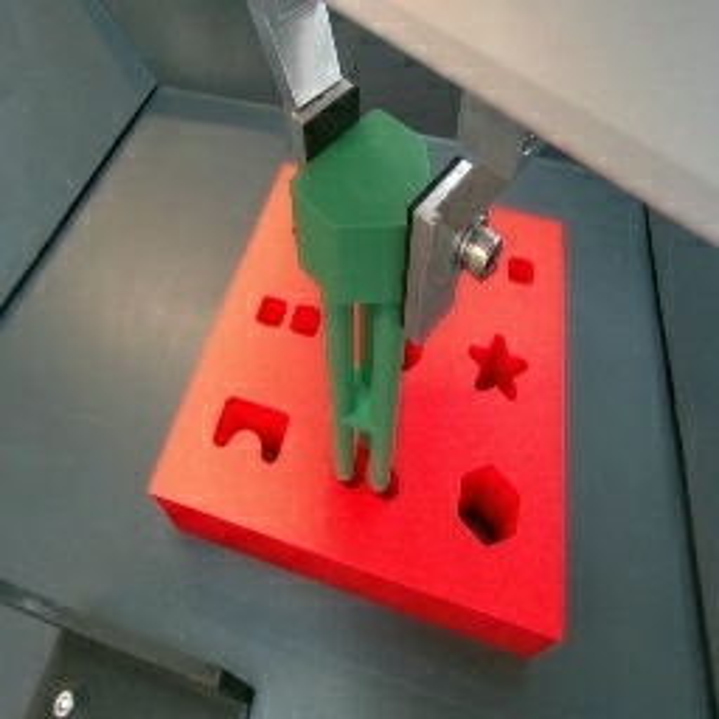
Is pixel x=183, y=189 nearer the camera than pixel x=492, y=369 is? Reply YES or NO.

NO

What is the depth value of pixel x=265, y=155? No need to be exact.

Its depth is about 45 cm.

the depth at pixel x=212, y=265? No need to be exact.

Around 39 cm.

